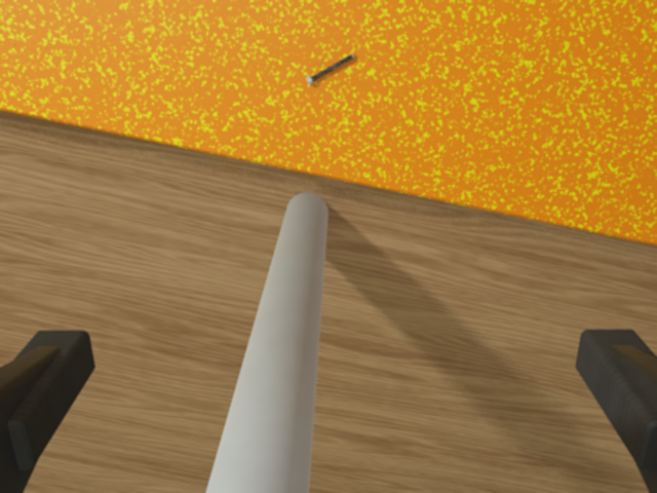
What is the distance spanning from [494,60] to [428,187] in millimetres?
90

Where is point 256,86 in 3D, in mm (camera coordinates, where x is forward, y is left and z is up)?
(396, 46, 102)

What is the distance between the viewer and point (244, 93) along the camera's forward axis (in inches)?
15.67

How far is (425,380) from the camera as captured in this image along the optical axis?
1.476 metres

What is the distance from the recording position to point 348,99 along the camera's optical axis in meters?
0.398

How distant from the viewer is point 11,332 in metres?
1.453

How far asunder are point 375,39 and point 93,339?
1266 mm

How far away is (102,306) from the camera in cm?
142.5

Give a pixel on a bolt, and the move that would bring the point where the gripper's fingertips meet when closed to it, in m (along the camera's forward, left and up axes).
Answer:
(327, 70), offset (0.274, 0.001, 0.129)

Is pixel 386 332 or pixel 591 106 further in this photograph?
pixel 386 332

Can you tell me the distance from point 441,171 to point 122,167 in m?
1.039

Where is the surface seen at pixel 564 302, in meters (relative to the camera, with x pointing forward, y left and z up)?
(1.398, -0.531, -0.126)

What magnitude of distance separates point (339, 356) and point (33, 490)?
0.893 m

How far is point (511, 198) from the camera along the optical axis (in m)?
0.419

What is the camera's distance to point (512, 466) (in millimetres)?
1559

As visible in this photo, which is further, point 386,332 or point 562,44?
point 386,332

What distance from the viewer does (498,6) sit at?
37.7cm

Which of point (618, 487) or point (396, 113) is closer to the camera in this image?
point (396, 113)
